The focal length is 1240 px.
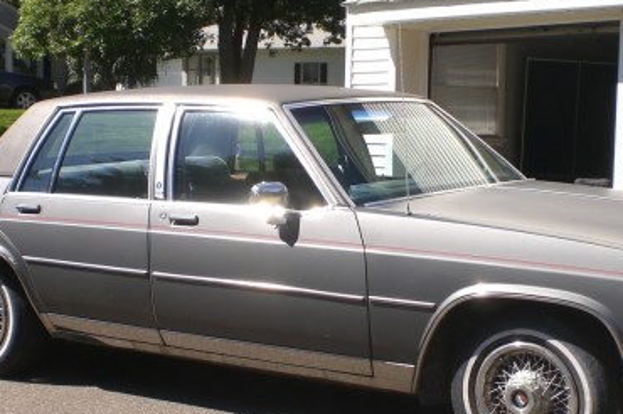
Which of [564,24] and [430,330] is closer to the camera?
[430,330]

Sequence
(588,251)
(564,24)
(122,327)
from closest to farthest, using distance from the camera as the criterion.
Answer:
(588,251) → (122,327) → (564,24)

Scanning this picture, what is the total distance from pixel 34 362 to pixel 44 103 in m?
1.50

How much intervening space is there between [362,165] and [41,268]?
191 cm

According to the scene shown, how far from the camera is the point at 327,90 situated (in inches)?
260

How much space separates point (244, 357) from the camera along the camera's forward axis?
6047 millimetres

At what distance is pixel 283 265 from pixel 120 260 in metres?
1.02

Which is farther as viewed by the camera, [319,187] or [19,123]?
[19,123]

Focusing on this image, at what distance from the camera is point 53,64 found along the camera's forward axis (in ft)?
135

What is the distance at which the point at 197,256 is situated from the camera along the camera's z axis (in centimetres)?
611

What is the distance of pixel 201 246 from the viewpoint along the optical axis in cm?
610

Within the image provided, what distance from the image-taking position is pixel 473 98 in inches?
493

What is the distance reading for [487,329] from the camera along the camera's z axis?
539 cm

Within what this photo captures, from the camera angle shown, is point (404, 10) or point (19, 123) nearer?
point (19, 123)

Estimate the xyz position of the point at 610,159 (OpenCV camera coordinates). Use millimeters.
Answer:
(3455, -556, 14288)

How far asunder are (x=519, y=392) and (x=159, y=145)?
233 cm

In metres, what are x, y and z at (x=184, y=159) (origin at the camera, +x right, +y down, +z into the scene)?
(-0.65, -0.24, 6.36)

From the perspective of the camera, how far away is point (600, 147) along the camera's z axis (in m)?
14.3

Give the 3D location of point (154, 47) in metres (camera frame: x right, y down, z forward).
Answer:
(-3.11, -3.14, 24.95)

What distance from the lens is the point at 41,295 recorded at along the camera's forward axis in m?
6.77

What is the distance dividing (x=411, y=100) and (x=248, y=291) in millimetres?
1602

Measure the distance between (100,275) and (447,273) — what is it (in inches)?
79.8

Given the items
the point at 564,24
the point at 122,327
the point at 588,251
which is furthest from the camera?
the point at 564,24
